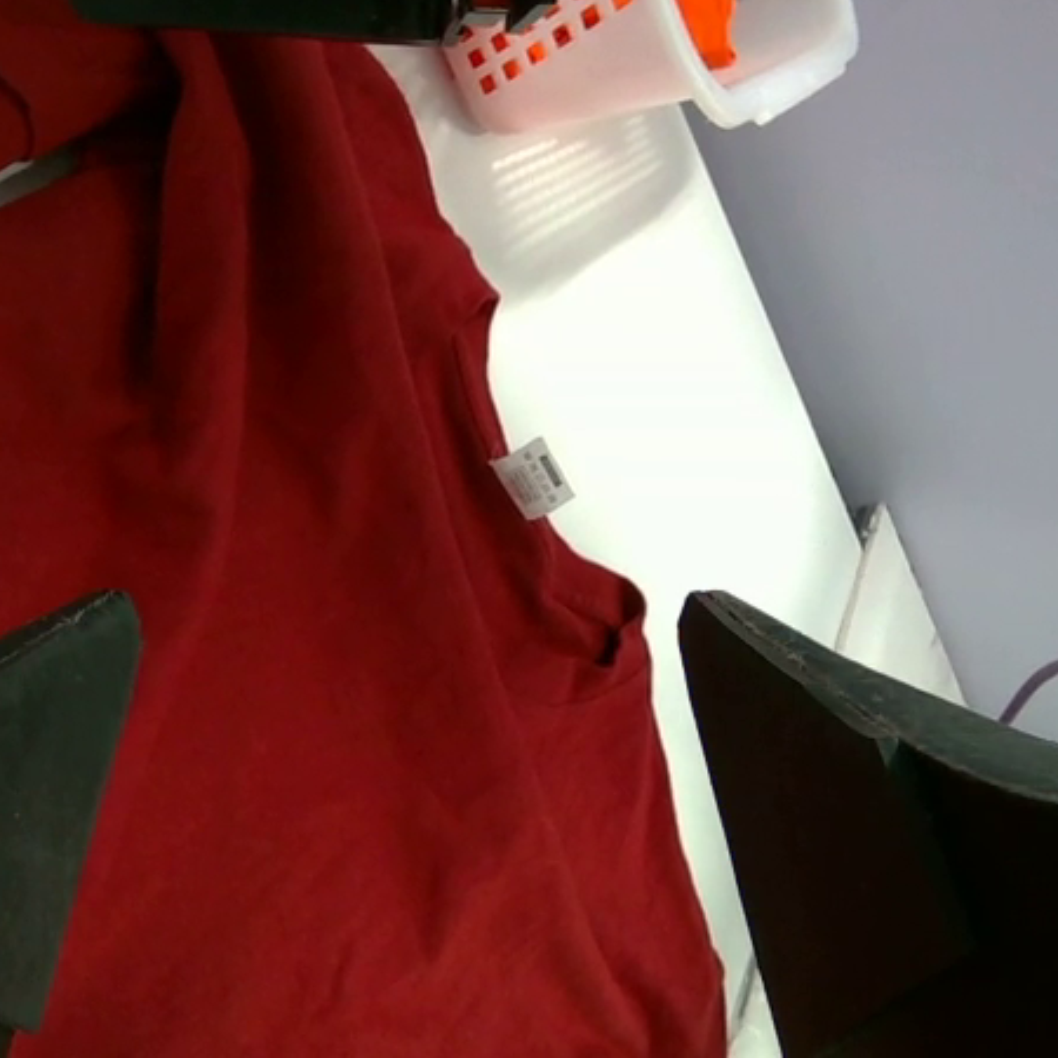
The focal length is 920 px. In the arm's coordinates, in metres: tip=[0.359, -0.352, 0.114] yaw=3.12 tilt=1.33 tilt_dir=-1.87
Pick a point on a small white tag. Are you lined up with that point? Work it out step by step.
Small white tag: at (532, 476)
Where the gripper would land if it went straight down: (105, 669)
Error right in the picture ≈ 0.138 m
Error up in the picture ≈ 0.078 m
Picture right, in the arm's axes = (cos(yaw), sin(yaw)) = (cos(3.12), sin(3.12)) = (-1.000, 0.022)
Picture up, in the arm's axes = (-sin(yaw), cos(yaw)) = (-0.022, -1.000)
Move = error right × picture right + error up × picture up = 0.138 × (-1.000, 0.022) + 0.078 × (-0.022, -1.000) = (-0.140, -0.075) m
Goal = tip + move = (0.359, -0.352) + (-0.140, -0.075) = (0.219, -0.427) m
Length of the move = √((-0.140)² + (-0.075)²) = 0.159 m
Lined up (within 0.02 m)? 0.159 ≥ 0.02, so no
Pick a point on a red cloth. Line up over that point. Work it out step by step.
Red cloth: at (186, 382)
Where the gripper would land if it went straight down: (105, 669)
Error right in the picture ≈ 0.004 m
Error up in the picture ≈ 0.069 m
Picture right, in the arm's axes = (cos(yaw), sin(yaw)) = (cos(3.12), sin(3.12)) = (-1.000, 0.022)
Picture up, in the arm's axes = (-sin(yaw), cos(yaw)) = (-0.022, -1.000)
Move = error right × picture right + error up × picture up = 0.004 × (-1.000, 0.022) + 0.069 × (-0.022, -1.000) = (-0.006, -0.069) m
Goal = tip + move = (0.359, -0.352) + (-0.006, -0.069) = (0.353, -0.421) m
Length of the move = √((-0.006)² + (-0.069)²) = 0.069 m
Lined up already (within 0.02 m)? 0.069 ≥ 0.02, so no
